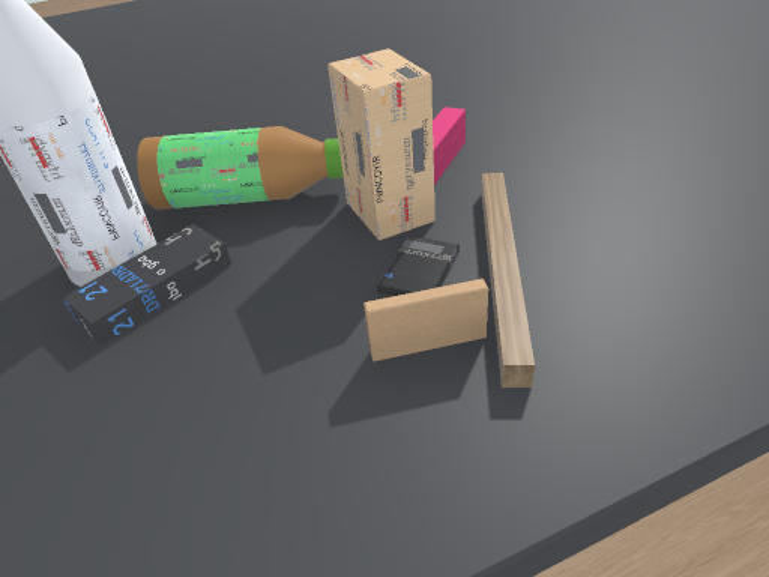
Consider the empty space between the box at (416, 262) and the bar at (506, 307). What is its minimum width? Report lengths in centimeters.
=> 1.9
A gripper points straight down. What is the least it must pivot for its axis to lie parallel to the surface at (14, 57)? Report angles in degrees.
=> 25
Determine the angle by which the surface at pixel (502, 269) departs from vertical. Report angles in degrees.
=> 89
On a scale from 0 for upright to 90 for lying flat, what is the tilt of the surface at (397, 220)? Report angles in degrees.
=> 0
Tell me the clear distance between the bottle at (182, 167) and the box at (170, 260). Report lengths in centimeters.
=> 3.5
